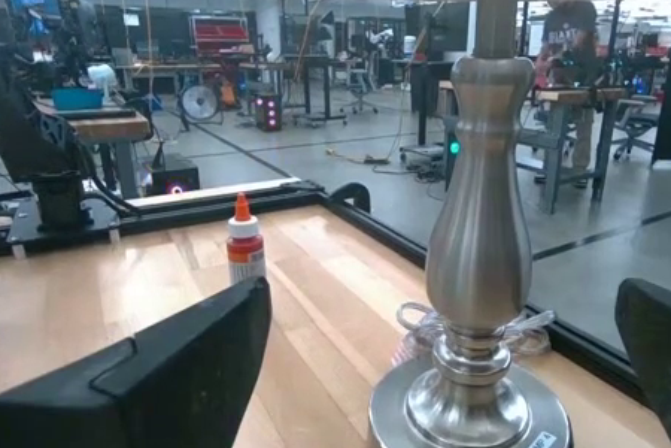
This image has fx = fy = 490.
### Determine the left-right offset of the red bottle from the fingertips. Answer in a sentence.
The lateral offset of the red bottle from the gripper fingertips is 15.1 cm left.

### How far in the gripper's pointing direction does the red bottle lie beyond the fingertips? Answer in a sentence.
To be level with the red bottle, the gripper must still advance 33.4 cm.

